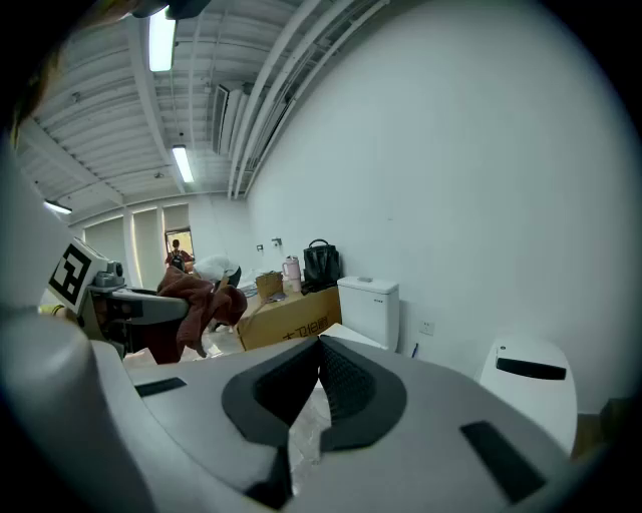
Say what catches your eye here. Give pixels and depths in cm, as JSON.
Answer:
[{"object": "tank", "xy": [370, 307], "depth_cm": 74.4}]

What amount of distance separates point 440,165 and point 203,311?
91.7 cm

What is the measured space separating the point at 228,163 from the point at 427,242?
135.66 inches

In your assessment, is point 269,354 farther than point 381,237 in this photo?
No

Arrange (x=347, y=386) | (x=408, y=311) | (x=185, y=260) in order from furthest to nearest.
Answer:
(x=185, y=260)
(x=408, y=311)
(x=347, y=386)

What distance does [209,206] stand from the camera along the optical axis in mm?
3154

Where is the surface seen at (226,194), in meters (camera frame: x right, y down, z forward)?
(-2.480, -1.708, 3.352)

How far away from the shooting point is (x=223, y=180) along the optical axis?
9.663 feet

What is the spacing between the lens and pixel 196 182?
2.64m

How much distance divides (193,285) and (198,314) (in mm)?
39

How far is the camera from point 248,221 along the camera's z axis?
3.61 metres

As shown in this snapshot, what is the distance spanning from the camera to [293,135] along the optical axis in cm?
140.4

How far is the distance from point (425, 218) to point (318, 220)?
0.89 metres

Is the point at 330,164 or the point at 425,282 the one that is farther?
the point at 330,164

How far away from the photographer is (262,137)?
1.72 metres

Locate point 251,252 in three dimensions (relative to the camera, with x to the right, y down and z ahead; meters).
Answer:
(-1.788, -0.198, 3.608)

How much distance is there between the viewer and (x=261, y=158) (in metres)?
2.07

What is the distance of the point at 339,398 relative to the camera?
77mm
